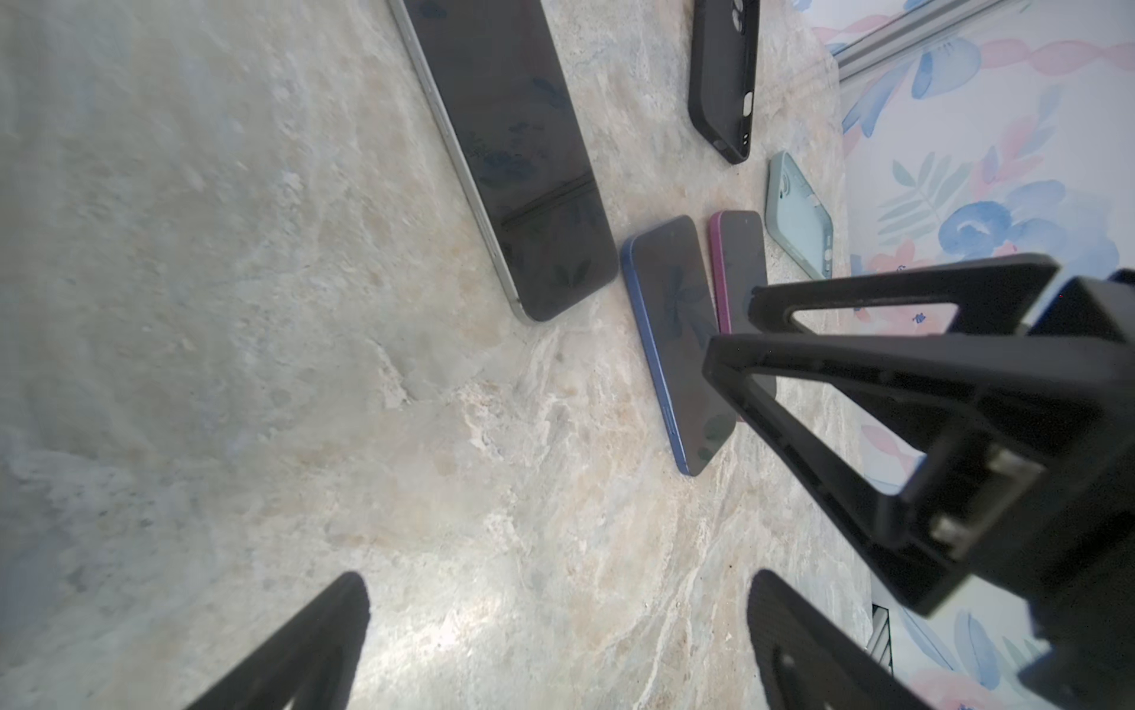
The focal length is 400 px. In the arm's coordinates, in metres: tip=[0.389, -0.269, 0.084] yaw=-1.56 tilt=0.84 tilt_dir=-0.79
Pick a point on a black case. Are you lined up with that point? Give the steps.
Black case: pixel (722, 73)
Spot straight below the gripper: (432, 522)
Gap right in the picture ≈ 0.205 m
Gap up in the picture ≈ 0.265 m
Picture right, in the arm's axes = (cos(yaw), sin(yaw)) = (cos(-1.56), sin(-1.56)) = (0.011, -1.000)
Picture up, in the arm's axes = (-sin(yaw), cos(yaw)) = (1.000, 0.011)
Move = gap right × picture right + gap up × picture up = 0.205 × (0.011, -1.000) + 0.265 × (1.000, 0.011) = (0.267, -0.202) m
Goal = tip + move = (0.389, -0.269) + (0.267, -0.202) = (0.656, -0.471) m
Distance to move = √(0.267² + (-0.202)²) = 0.335 m
Lined up (within 0.02 m)? 0.335 ≥ 0.02, so no
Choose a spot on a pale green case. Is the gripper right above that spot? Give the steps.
Pale green case: pixel (799, 215)
Spot straight below the gripper: (432, 522)
Gap right in the picture ≈ 0.353 m
Gap up in the picture ≈ 0.208 m
Picture right, in the arm's axes = (cos(yaw), sin(yaw)) = (cos(-1.56), sin(-1.56)) = (0.011, -1.000)
Picture up, in the arm's axes = (-sin(yaw), cos(yaw)) = (1.000, 0.011)
Move = gap right × picture right + gap up × picture up = 0.353 × (0.011, -1.000) + 0.208 × (1.000, 0.011) = (0.212, -0.351) m
Goal = tip + move = (0.389, -0.269) + (0.212, -0.351) = (0.601, -0.620) m
Distance to move = √(0.212² + (-0.351)²) = 0.410 m
Lined up (within 0.02 m)? 0.410 ≥ 0.02, so no
